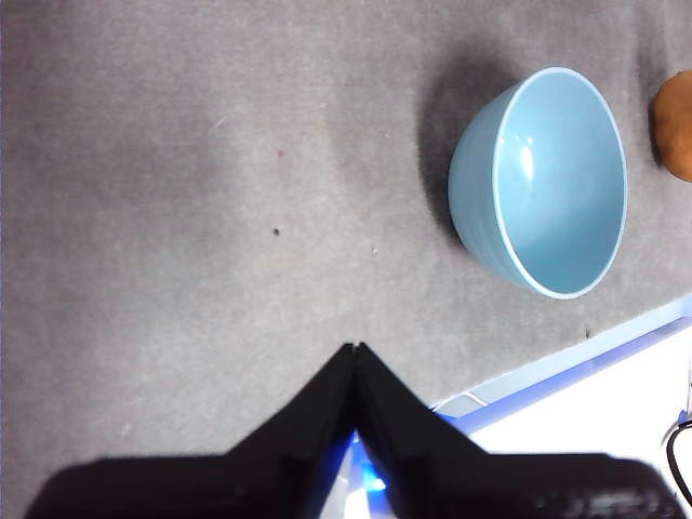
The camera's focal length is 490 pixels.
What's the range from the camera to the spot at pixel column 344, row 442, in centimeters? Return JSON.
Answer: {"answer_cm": 10.4}
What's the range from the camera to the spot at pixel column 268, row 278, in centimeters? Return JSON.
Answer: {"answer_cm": 22.4}
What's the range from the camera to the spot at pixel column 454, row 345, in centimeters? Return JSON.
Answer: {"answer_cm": 29.5}
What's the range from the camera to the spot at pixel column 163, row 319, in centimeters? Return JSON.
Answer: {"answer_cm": 19.8}
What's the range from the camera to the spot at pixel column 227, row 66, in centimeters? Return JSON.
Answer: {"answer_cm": 21.2}
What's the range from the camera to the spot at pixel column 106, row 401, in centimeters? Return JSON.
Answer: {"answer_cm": 18.7}
